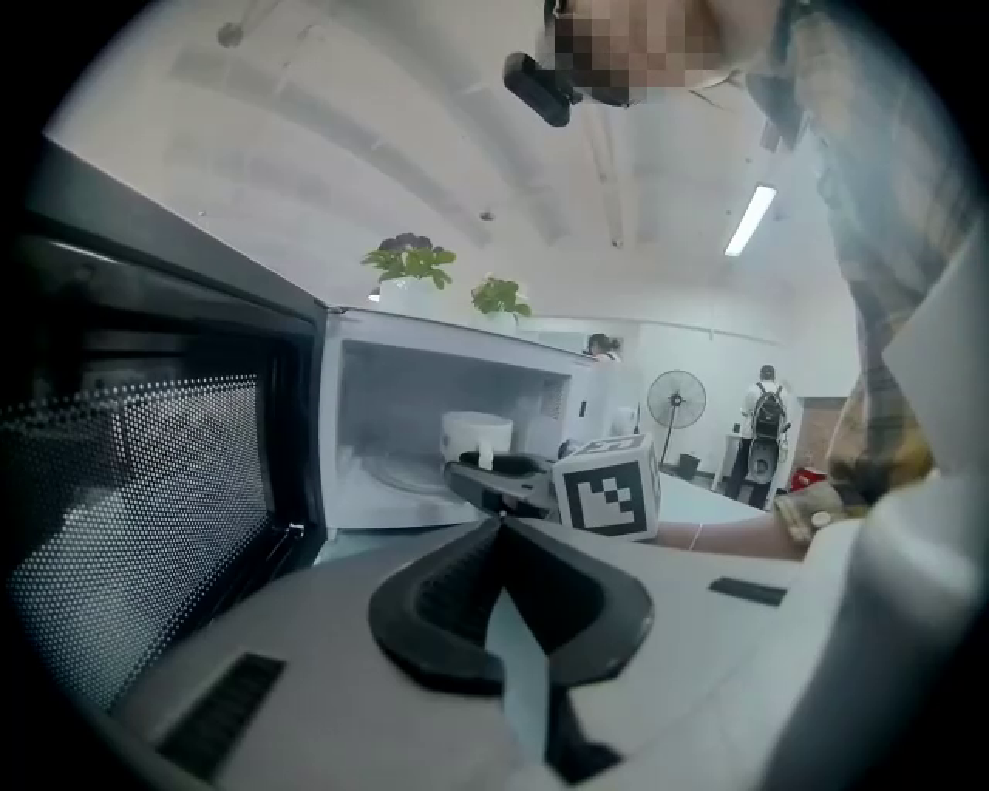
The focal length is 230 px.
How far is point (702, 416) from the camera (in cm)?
272.2
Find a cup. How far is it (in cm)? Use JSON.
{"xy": [476, 436], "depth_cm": 27.8}
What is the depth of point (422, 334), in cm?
22.3
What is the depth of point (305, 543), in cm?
14.7
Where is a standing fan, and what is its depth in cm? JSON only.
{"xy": [677, 400], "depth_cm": 278.9}
